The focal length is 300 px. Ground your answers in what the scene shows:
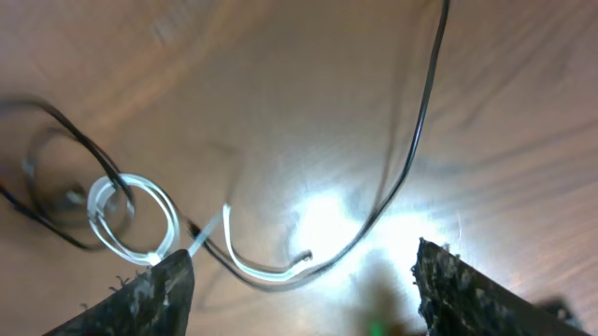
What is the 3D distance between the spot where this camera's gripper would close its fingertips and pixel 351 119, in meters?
0.202

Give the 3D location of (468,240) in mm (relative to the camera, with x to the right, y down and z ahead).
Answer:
(168, 72, 293)

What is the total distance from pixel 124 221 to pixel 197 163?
0.126 meters

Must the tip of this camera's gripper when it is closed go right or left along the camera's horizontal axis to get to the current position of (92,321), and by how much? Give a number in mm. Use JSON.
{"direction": "left", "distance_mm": 38}

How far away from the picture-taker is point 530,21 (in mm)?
229

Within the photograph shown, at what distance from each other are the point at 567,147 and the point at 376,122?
0.525ft

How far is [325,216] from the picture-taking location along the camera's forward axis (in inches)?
12.18

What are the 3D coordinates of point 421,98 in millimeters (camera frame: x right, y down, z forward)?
(108, -59, 259)

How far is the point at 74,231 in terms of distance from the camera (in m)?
0.371

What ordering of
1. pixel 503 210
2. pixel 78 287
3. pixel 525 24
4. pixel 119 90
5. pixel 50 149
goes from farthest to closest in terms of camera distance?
pixel 78 287
pixel 50 149
pixel 119 90
pixel 503 210
pixel 525 24

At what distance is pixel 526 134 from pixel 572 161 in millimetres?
46

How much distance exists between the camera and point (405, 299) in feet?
1.070

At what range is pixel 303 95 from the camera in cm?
27.5

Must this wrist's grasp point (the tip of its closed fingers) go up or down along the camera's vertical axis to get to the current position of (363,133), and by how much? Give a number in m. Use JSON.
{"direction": "up", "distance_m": 0.065}

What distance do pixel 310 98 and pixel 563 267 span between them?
0.948ft

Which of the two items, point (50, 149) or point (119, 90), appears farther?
point (50, 149)

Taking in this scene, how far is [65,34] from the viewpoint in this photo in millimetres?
291

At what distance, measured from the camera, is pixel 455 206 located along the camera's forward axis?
0.934ft

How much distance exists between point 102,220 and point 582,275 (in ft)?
1.672

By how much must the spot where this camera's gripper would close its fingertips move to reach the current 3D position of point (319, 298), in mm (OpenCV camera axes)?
(26, 115, 249)

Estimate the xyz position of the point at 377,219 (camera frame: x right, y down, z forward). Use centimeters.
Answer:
(8.1, 5.3, 30.2)

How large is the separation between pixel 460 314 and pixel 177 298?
0.070 meters

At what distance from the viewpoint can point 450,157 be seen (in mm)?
271

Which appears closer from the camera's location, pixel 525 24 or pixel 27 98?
pixel 525 24

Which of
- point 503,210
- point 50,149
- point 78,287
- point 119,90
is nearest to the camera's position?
point 503,210

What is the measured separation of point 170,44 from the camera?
0.279 meters

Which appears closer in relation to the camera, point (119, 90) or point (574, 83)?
point (574, 83)
